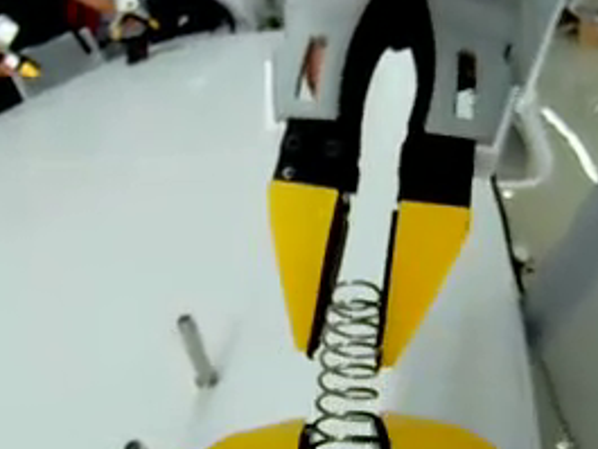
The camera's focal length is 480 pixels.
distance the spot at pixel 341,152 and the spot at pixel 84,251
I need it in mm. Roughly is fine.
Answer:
417
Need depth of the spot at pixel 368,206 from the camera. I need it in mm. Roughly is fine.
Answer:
492
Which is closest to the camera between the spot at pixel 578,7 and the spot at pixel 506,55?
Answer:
spot at pixel 506,55
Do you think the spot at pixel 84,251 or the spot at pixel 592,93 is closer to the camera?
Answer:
spot at pixel 84,251
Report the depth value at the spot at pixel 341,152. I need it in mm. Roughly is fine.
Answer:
138
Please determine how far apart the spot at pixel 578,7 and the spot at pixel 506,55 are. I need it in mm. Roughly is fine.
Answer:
5143
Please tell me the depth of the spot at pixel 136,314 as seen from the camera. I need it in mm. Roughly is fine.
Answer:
382
